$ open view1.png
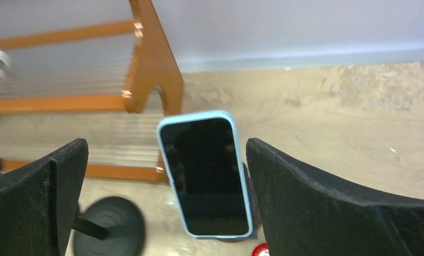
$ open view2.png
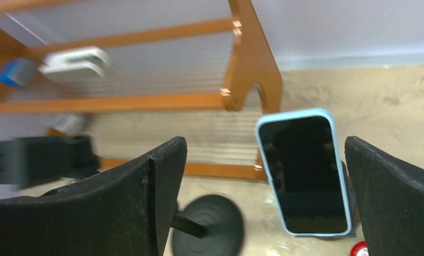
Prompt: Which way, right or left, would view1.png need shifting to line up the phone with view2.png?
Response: right

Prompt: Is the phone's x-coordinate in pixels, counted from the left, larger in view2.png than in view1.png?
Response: yes

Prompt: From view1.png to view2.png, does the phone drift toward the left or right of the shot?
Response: right

